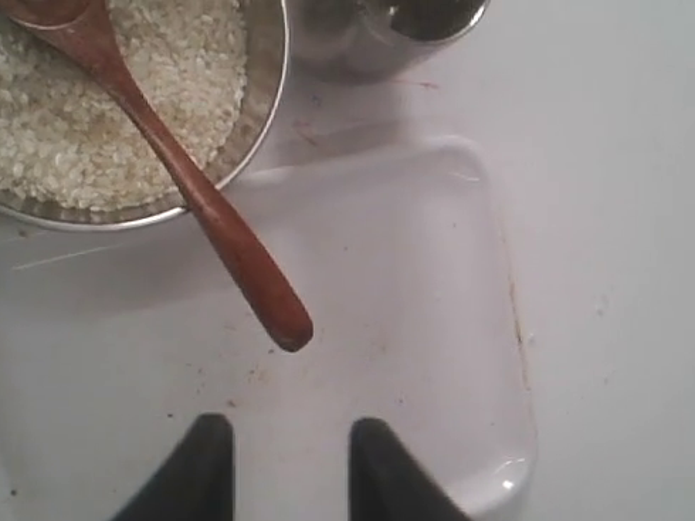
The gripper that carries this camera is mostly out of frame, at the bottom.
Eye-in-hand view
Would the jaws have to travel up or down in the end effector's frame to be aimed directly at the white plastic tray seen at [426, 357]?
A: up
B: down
B: down
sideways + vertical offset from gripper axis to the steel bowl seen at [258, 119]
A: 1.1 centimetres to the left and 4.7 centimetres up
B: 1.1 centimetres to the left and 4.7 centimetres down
A: 1.1 centimetres to the left and 4.7 centimetres up
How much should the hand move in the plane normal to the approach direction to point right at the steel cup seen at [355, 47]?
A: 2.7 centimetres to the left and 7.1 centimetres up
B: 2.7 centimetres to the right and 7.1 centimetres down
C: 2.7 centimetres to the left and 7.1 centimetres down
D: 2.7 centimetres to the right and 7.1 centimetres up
D: 2.7 centimetres to the right and 7.1 centimetres up
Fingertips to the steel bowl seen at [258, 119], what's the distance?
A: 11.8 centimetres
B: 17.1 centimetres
B: 17.1 centimetres
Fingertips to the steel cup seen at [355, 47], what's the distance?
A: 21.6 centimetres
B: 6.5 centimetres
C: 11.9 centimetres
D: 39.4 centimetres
A: 21.6 centimetres
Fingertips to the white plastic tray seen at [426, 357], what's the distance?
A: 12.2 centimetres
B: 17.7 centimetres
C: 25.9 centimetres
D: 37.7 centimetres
C: 25.9 centimetres
